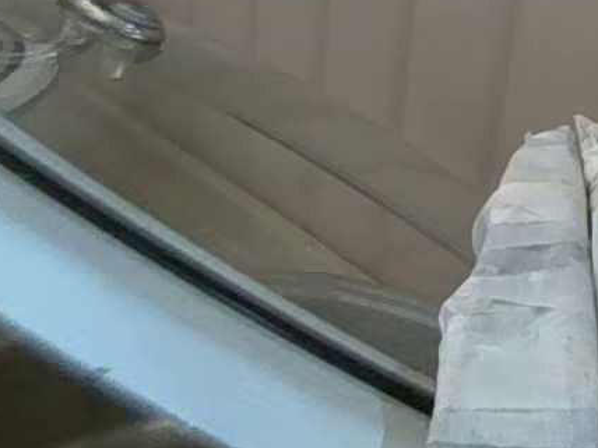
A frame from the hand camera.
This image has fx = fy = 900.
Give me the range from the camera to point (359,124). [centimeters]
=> 56 centimeters.
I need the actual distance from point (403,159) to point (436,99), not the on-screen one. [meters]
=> 0.05 meters.
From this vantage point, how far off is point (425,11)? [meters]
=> 0.49 meters.
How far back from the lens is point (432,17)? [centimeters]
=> 48 centimeters.
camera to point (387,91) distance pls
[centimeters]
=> 53 centimeters.
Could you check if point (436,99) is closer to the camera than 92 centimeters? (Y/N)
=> Y.
